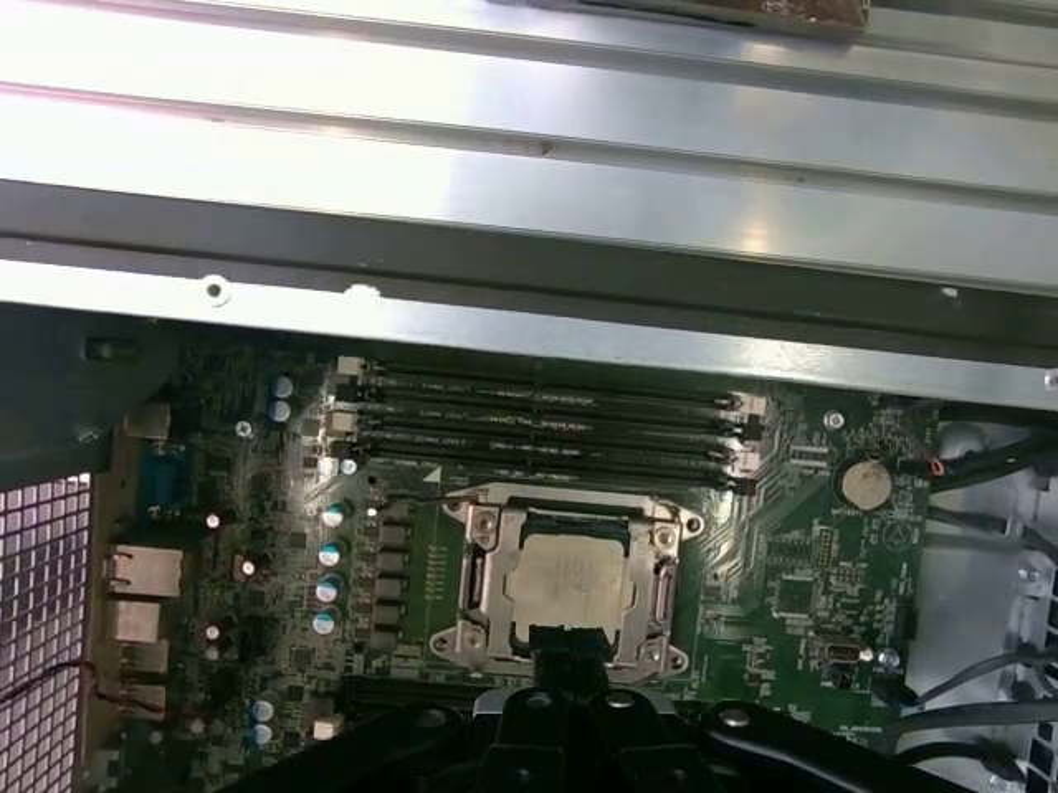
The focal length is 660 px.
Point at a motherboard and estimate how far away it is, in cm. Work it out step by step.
Position in the image: (369, 524)
Edges: (113, 563), (918, 563)
Size in pixels = 918 - 113 = 805 px
Actual size ≈ 30.7 cm
Distance = focal length * actual size / size in pixels = 660 * 30.7 / 805 = 25.2 cm
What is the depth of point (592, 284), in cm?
10.4
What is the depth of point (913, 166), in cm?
28.2
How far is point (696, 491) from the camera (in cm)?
26.1
